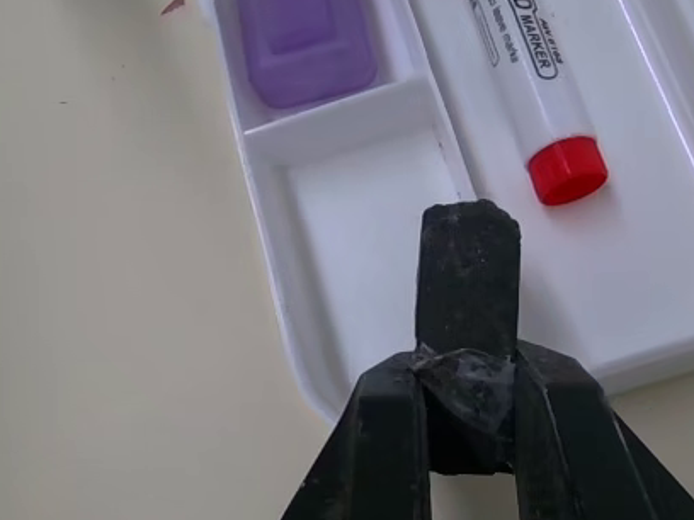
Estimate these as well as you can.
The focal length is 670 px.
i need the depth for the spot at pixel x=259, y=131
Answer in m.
0.145 m
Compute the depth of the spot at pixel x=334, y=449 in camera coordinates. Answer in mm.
75 mm
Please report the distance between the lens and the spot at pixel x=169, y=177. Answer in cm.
15.7 cm
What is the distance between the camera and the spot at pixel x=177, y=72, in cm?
16.5 cm
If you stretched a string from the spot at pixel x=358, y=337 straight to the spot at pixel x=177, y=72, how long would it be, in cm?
7.9 cm
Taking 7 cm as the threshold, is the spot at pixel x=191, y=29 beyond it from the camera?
yes
